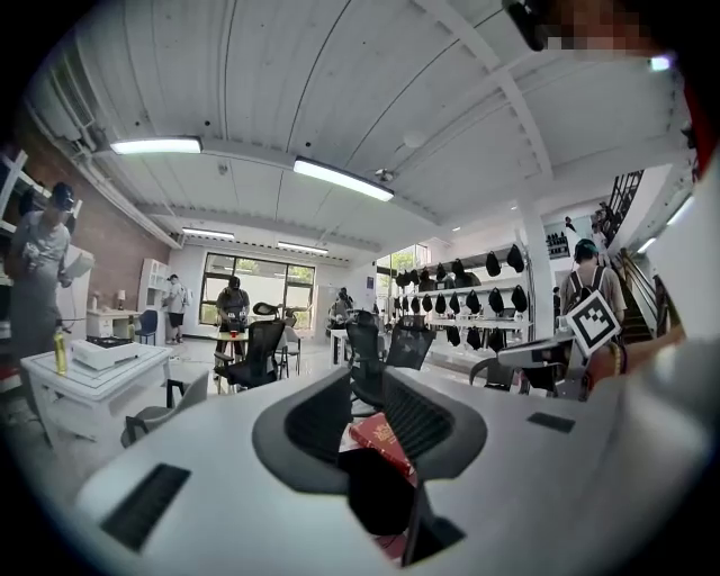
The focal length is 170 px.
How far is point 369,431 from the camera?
499 millimetres

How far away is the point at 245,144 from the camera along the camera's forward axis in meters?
1.32

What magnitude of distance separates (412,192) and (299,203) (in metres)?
1.84

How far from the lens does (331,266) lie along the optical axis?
196.98 inches

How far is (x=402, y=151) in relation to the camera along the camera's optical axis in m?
1.59

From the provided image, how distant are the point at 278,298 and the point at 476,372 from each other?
15.031 ft

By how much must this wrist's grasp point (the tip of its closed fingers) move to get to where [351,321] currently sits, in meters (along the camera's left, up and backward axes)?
(0.149, -0.357, -1.800)

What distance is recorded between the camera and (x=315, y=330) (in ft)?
15.10

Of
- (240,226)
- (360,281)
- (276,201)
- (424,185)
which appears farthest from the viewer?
(360,281)

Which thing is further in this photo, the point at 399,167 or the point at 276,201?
the point at 276,201

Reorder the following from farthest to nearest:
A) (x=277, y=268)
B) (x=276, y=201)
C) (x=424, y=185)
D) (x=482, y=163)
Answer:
(x=277, y=268) → (x=276, y=201) → (x=424, y=185) → (x=482, y=163)

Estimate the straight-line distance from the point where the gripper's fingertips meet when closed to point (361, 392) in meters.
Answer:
1.48

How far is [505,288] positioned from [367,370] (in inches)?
67.92

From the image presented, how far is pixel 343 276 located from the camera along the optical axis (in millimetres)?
5175

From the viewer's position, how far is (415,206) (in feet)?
8.39

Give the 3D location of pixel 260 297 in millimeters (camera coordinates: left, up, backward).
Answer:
(2753, -323, -4094)

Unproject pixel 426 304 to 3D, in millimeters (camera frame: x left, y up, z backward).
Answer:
(-906, -272, -2342)

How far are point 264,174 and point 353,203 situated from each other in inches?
55.91

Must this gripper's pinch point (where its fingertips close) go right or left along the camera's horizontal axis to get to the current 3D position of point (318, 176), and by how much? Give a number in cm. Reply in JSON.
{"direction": "left", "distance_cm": 48.0}

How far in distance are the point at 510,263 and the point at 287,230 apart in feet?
12.44

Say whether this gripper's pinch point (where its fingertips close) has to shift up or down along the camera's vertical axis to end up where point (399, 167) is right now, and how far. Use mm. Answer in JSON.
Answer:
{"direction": "up", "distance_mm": 1524}

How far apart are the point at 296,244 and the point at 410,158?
294.3 cm

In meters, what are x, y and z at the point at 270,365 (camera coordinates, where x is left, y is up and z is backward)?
(0.929, -0.795, -1.472)

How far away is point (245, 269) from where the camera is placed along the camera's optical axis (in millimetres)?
3979

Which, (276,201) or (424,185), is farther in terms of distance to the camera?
(276,201)

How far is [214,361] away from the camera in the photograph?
237.8 cm
